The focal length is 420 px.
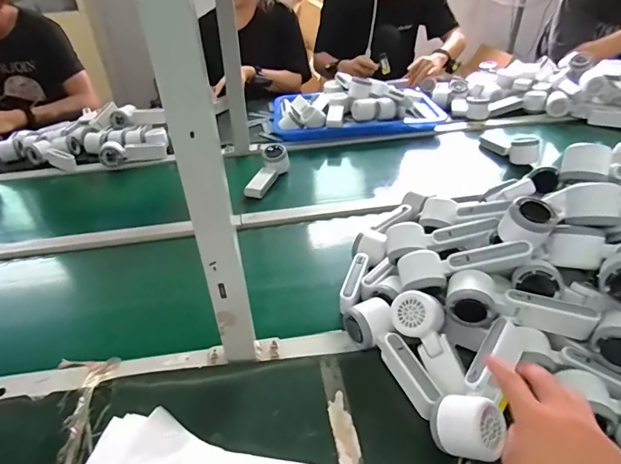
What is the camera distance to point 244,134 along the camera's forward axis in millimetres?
1133

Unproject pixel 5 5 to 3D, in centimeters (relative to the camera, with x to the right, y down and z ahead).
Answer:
(-93.3, -69.4, 123.2)

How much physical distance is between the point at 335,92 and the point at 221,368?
3.105 ft

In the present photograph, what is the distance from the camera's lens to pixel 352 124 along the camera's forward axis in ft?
3.863

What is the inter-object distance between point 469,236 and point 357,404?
0.947 ft

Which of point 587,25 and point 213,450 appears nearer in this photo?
point 213,450

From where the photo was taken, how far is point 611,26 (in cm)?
156.3

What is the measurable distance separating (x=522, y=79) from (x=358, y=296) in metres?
1.033

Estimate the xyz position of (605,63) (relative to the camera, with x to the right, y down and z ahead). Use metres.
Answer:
(0.819, -0.472, 1.220)

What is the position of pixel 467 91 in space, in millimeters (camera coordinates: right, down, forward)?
(488, -440, 1339)

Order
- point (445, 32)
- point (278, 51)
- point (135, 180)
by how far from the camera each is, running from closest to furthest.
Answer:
point (135, 180) < point (278, 51) < point (445, 32)

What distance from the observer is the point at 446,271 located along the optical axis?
1.886 feet

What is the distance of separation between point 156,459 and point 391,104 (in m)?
1.024

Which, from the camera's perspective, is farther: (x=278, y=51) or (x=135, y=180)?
(x=278, y=51)

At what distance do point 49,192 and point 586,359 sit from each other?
1.465 m

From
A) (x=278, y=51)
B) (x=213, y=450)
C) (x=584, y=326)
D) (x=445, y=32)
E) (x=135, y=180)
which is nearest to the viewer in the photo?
(x=213, y=450)

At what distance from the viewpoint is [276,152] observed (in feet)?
3.286

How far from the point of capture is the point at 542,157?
3.136 feet

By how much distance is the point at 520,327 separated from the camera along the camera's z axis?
0.528 meters

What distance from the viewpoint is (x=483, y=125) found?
1200 millimetres

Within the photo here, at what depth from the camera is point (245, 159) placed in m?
1.155

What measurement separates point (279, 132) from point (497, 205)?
0.687 meters
